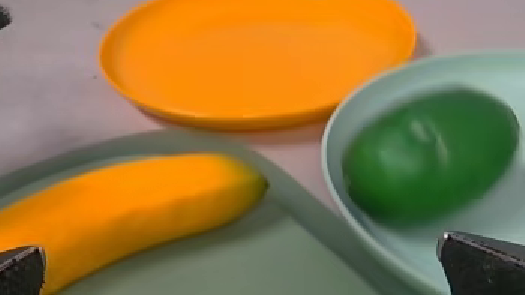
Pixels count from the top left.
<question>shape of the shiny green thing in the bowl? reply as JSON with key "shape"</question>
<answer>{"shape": "oval"}</answer>
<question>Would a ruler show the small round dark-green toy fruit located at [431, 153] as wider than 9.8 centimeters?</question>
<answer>no</answer>
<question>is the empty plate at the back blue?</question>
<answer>No, it's orange.</answer>
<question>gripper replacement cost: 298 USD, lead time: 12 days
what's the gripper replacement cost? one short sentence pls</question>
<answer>The gripper replacement cost is 298 USD.</answer>
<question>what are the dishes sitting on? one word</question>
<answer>Table</answer>
